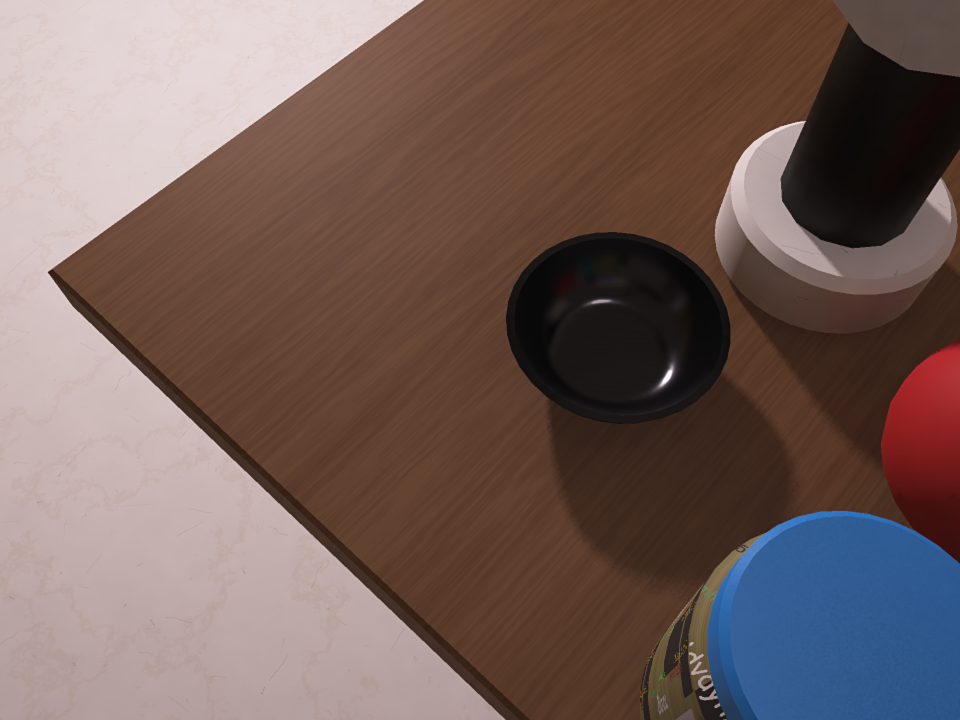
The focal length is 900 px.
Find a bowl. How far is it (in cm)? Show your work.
Pixel: (618, 327)
Edge pixels: (507, 328), (730, 328)
Size in the image = 730 − 507 = 223 px
Actual size ≈ 8.1 cm
Depth = focal length × actual size / size in the image = 900 × 8.1 / 223 = 32.7 cm
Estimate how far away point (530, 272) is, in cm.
33.5
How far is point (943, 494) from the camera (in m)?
0.266
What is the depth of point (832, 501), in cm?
31.6
